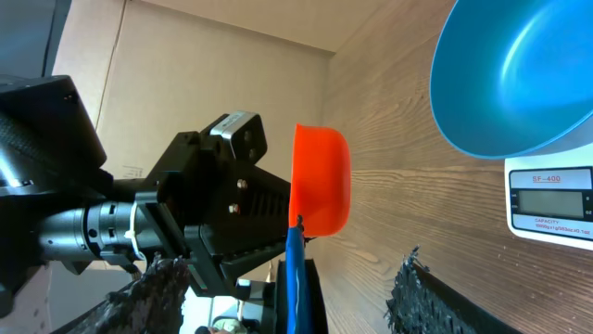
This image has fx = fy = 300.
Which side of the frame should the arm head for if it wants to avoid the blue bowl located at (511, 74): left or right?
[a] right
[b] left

b

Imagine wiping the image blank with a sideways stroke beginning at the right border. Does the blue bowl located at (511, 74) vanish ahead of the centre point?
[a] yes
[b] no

a

